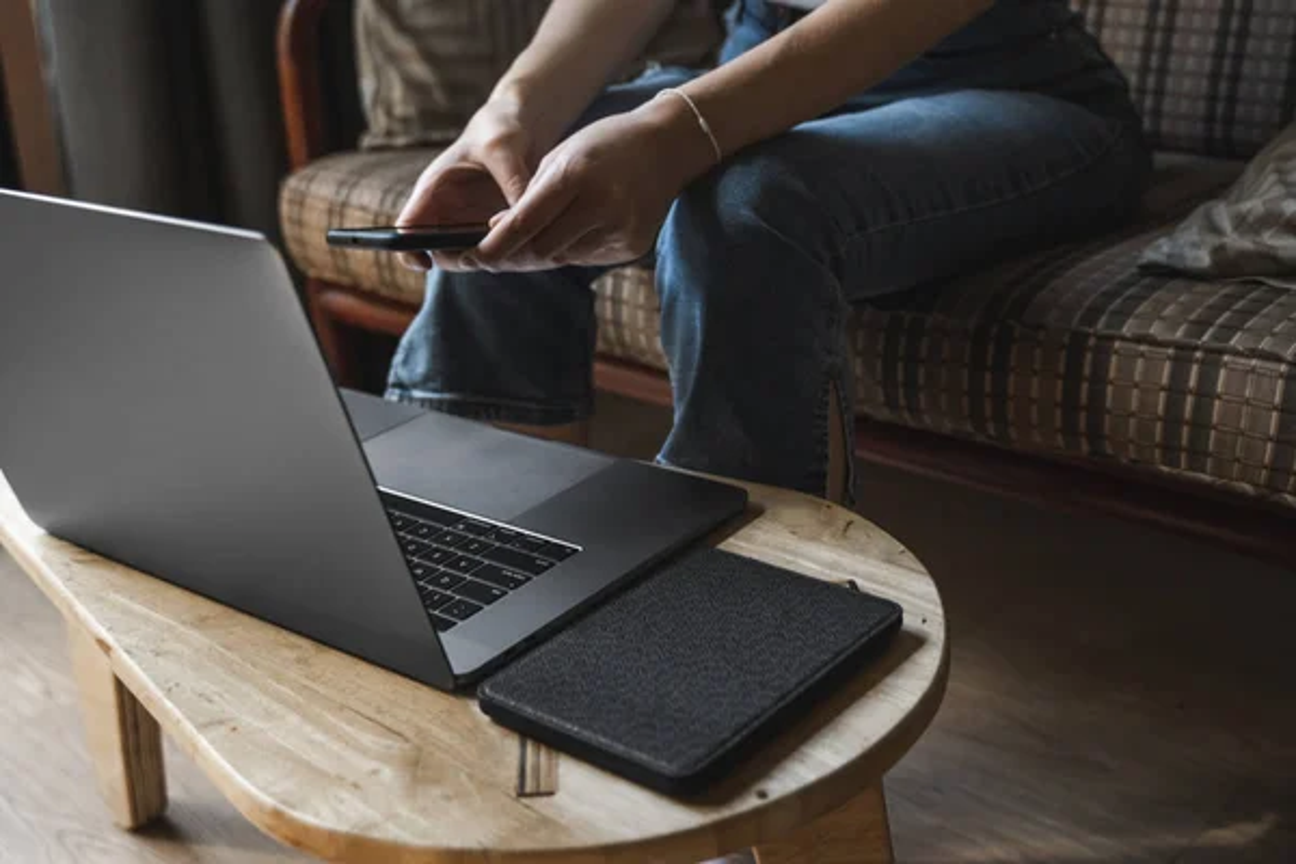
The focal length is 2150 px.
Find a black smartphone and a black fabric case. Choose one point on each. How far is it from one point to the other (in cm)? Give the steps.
Black smartphone: pixel (411, 238), depth ≈ 117.6 cm
Black fabric case: pixel (690, 670), depth ≈ 95.4 cm
Offset across the image ≈ 25.8 cm
Depth offset = 117.6 - 95.4 = 22.2 cm
Distance = √(offset across the image² + depth offset²) = √(25.8² + 22.2²) = 34.0 cm
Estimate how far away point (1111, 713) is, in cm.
144.2
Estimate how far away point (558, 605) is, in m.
1.013
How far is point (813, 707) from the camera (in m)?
0.935
